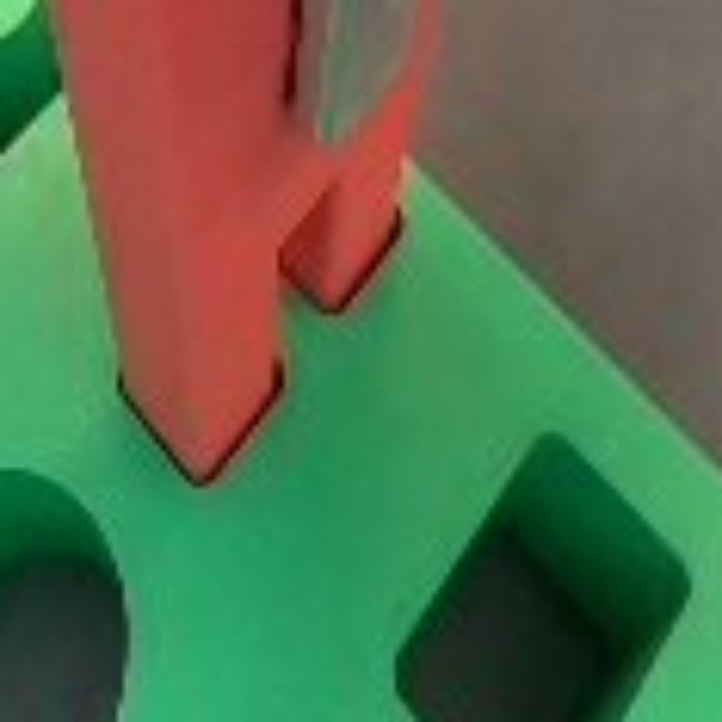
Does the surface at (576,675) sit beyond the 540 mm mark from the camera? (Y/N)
N
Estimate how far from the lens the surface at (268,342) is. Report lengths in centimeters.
I'd say 18.4 cm.
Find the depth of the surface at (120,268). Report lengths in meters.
Its depth is about 0.156 m.
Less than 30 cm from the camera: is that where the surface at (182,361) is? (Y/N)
Y
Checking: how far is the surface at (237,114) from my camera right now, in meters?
0.130 m, roughly.
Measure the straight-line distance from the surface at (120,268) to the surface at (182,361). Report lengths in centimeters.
Around 1.5 cm, point to point.
